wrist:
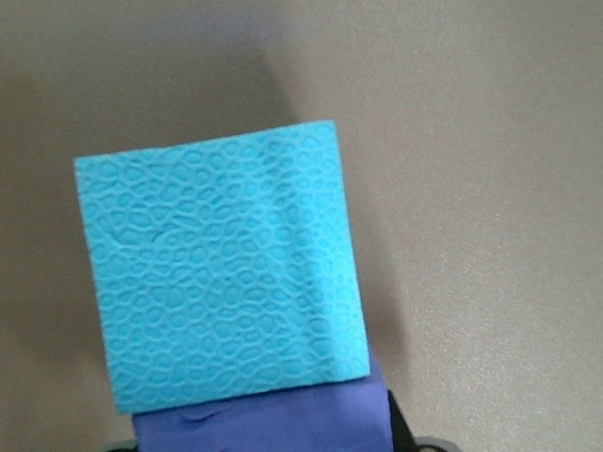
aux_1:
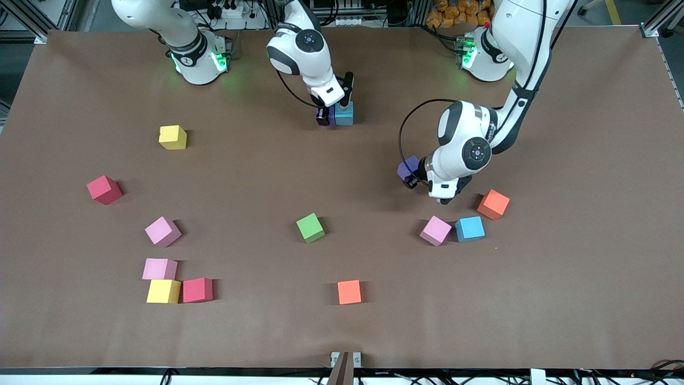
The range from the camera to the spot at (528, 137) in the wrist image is 15.9 cm.
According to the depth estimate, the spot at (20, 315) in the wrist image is 16.9 cm from the camera.
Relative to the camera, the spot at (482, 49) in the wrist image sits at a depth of 15.9 cm.
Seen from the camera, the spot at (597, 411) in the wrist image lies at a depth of 16.0 cm.
